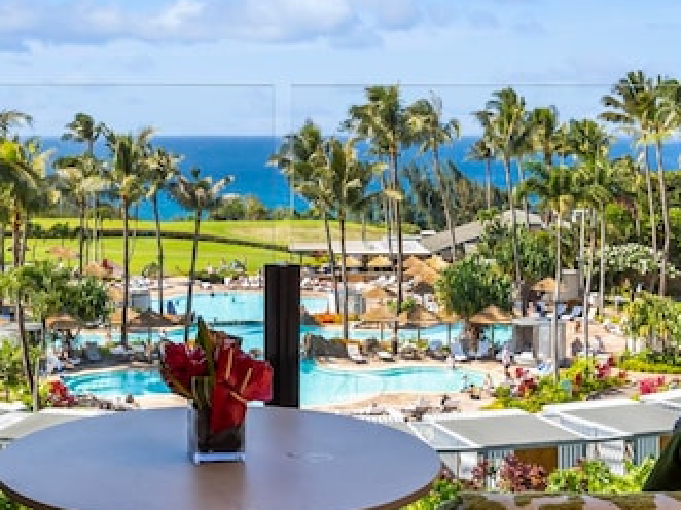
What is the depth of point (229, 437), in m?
2.455
